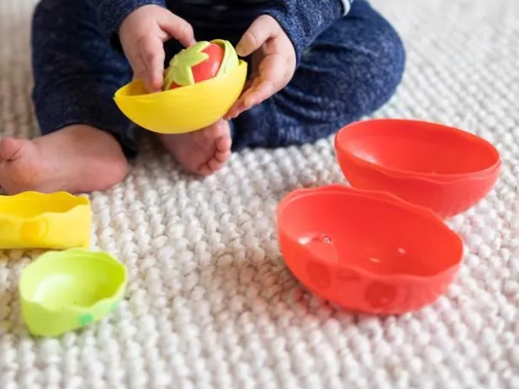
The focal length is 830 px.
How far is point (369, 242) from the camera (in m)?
0.61
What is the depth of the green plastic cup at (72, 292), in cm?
58.3
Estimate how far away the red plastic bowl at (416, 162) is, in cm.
70.7
